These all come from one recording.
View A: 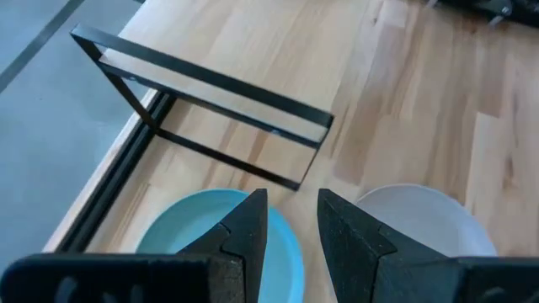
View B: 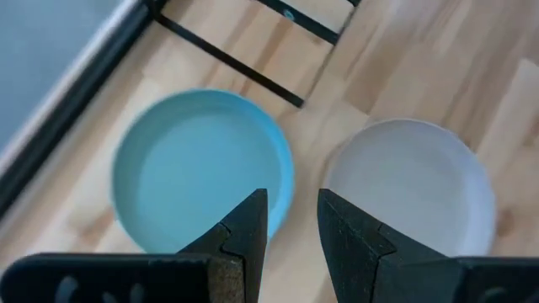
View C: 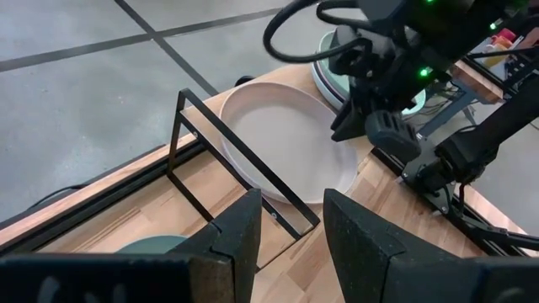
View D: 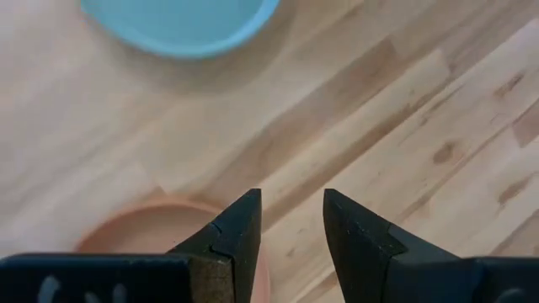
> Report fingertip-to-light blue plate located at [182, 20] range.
Around 8.1 in, I'd say.
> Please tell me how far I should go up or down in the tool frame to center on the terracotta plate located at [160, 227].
Should be 3.8 in down.
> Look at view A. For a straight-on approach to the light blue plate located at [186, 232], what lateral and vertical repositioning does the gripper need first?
Translate 4.3 in left and 5.5 in down.
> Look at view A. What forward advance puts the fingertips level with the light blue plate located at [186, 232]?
Around 6.8 in to go.
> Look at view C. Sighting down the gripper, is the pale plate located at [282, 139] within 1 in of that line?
nope
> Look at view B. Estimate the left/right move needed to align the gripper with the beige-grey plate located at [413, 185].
6.0 in right or so.
